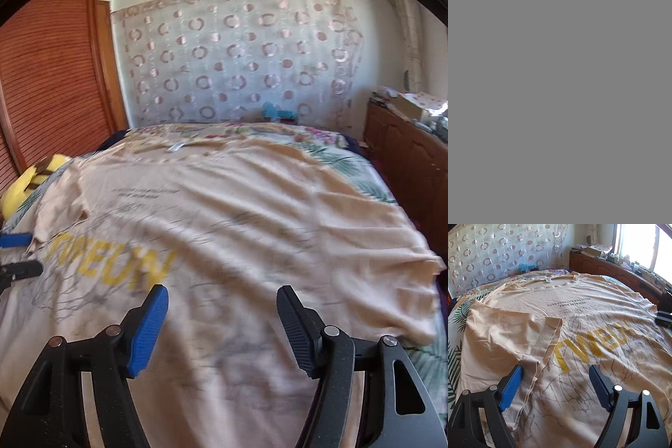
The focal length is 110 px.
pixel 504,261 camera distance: 127 cm
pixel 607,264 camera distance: 117 cm
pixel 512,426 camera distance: 7 cm
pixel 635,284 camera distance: 95 cm
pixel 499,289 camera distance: 24 cm
